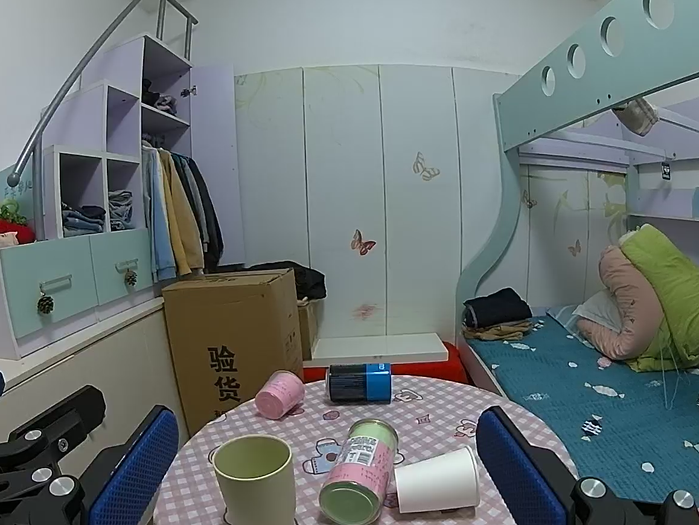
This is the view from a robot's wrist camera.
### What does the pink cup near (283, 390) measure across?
6.2 cm

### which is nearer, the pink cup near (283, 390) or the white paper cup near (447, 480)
the white paper cup

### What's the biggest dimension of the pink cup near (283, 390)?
8.9 cm

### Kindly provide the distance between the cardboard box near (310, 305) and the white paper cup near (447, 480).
148.9 cm

